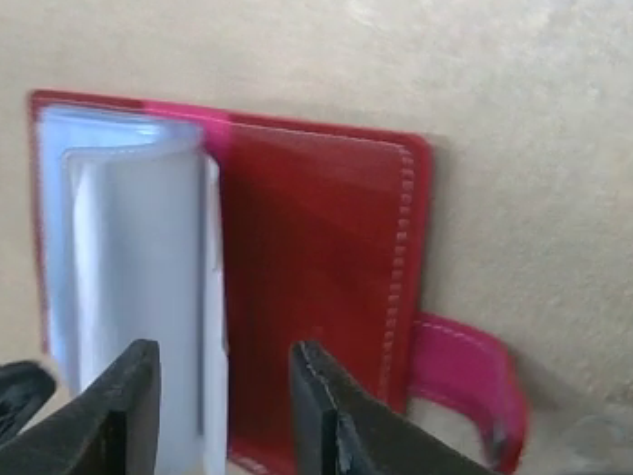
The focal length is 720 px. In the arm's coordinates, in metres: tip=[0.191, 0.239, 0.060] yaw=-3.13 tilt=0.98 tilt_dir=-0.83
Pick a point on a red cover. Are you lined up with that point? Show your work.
Red cover: at (323, 203)
Going straight down, the gripper lands at: (351, 312)
Gap right in the picture ≈ -0.009 m
Gap up in the picture ≈ 0.027 m
Picture right, in the arm's axes = (cos(yaw), sin(yaw)) = (cos(-3.13), sin(-3.13)) = (-1.000, -0.012)
Picture up, in the arm's axes = (-sin(yaw), cos(yaw)) = (0.012, -1.000)
Move = gap right * picture right + gap up * picture up = -0.009 * (-1.000, -0.012) + 0.027 * (0.012, -1.000) = (0.009, -0.027) m
Target = tip + move = (0.191, 0.239) + (0.009, -0.027) = (0.200, 0.212) m
Distance to move = sqrt(0.009^2 + (-0.027)^2) = 0.028 m
Lined up (within 0.02 m)? 0.028 >= 0.02, so no
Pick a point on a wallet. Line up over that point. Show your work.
Wallet: at (227, 236)
Going straight down, the gripper lands at: (351, 312)
Gap right in the picture ≈ -0.042 m
Gap up in the picture ≈ 0.015 m
Picture right, in the arm's axes = (cos(yaw), sin(yaw)) = (cos(-3.13), sin(-3.13)) = (-1.000, -0.012)
Picture up, in the arm's axes = (-sin(yaw), cos(yaw)) = (0.012, -1.000)
Move = gap right * picture right + gap up * picture up = -0.042 * (-1.000, -0.012) + 0.015 * (0.012, -1.000) = (0.042, -0.014) m
Target = tip + move = (0.191, 0.239) + (0.042, -0.014) = (0.233, 0.225) m
Distance to move = sqrt(0.042^2 + (-0.014)^2) = 0.044 m
Lined up already (within 0.02 m)? 0.044 >= 0.02, so no
